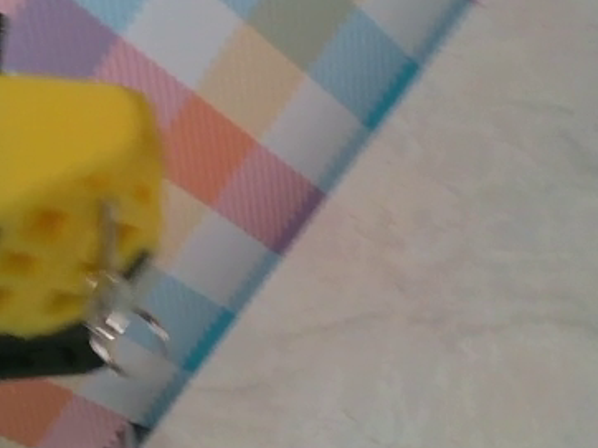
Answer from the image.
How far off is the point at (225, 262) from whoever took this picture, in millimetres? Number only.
725
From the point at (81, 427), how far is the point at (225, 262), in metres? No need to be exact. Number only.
0.25
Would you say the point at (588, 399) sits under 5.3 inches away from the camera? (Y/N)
N
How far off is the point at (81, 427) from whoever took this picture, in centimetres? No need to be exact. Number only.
72
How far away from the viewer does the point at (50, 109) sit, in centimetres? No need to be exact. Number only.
13
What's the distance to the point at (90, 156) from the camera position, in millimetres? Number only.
125
